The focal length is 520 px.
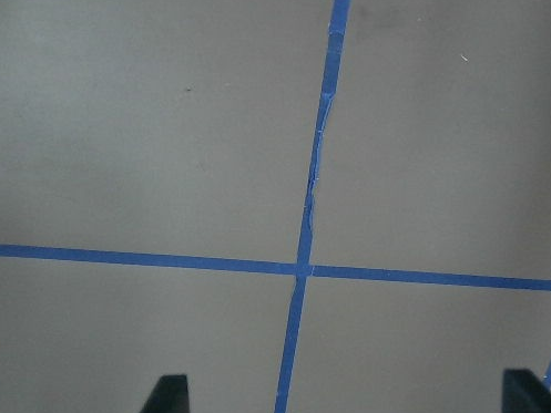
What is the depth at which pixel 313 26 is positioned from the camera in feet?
1.069

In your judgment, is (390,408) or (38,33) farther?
(390,408)

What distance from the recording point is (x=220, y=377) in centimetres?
43.4

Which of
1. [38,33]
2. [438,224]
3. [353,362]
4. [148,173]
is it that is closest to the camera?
[38,33]

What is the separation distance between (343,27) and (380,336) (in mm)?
247

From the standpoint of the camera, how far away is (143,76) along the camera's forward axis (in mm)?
335

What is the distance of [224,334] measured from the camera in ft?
1.368

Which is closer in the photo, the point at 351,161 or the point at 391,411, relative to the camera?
the point at 351,161

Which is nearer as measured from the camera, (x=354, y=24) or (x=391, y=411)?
(x=354, y=24)

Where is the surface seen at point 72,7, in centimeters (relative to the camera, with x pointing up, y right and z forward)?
(12.1, -12.3, 31.7)

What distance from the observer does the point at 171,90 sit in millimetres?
339

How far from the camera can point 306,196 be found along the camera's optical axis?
0.372 meters

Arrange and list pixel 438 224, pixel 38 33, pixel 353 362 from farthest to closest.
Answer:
1. pixel 353 362
2. pixel 438 224
3. pixel 38 33

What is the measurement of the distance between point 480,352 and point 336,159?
0.722 feet

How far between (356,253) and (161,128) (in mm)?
170

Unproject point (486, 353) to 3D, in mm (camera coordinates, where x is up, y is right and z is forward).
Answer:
(-127, 182, 437)

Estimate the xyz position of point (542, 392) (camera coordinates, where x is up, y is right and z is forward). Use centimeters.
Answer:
(-4.7, 6.7, 12.6)

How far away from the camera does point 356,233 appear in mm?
385

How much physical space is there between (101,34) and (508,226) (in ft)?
1.047

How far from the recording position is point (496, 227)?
0.389 metres

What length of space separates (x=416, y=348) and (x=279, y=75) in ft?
0.834

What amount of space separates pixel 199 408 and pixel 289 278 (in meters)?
0.147

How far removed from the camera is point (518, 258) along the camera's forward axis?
400 millimetres
